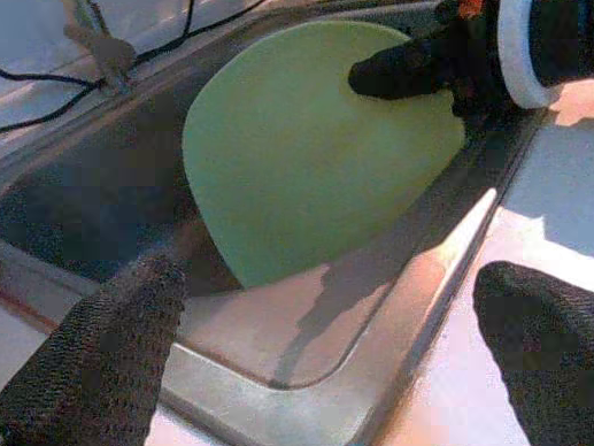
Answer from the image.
Guess how far pixel [269, 83] is from the lens. No need to be exact.
Answer:
35 cm.
Which one's further back, pixel [511, 221] or pixel [488, 443]?
Answer:
Pixel [511, 221].
Tell me: pixel [267, 340] or pixel [149, 420], which is nearer the camera?
Answer:
Pixel [149, 420].
Give the depth of pixel [305, 67] relative to the camera. No need to be exact.
Answer:
33 cm.
How far from pixel [502, 250] is pixel [305, 67]? No need to be exact.
Answer:
20 cm.
Work out how far pixel [149, 420] is from pixel [267, 340]. No need to be exact.
Answer:
9 cm.
